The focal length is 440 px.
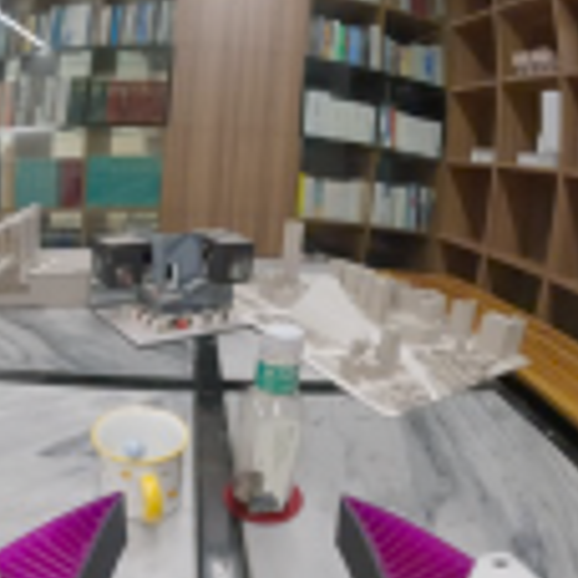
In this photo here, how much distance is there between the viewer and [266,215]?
2.549m

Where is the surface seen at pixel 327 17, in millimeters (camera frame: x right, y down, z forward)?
(321, -1894, 2656)

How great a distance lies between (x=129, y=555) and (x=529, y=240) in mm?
2644

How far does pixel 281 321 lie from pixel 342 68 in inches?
85.14

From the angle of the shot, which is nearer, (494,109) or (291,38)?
(291,38)

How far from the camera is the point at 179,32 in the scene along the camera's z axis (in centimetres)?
218.3

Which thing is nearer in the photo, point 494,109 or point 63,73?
point 63,73

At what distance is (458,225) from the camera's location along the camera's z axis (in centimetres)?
281.4

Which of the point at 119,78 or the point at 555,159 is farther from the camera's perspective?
the point at 119,78

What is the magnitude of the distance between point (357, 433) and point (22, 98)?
2565mm

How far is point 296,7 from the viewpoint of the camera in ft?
7.481

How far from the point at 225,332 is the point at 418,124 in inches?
88.71

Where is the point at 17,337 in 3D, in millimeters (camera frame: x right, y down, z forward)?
(-562, 90, 798)

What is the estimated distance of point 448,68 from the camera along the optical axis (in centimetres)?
256.9

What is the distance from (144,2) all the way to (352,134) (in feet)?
4.836

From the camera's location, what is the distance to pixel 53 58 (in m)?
2.061

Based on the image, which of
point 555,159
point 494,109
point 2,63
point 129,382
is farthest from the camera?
point 494,109

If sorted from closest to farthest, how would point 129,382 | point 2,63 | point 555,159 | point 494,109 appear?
point 129,382, point 555,159, point 2,63, point 494,109

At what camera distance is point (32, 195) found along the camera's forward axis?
7.323 ft

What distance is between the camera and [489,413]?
72.7 cm

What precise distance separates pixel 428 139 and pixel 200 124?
1433 millimetres

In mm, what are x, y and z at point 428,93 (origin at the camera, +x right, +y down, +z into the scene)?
(1069, -1465, 2967)

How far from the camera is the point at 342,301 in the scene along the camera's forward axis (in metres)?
1.057
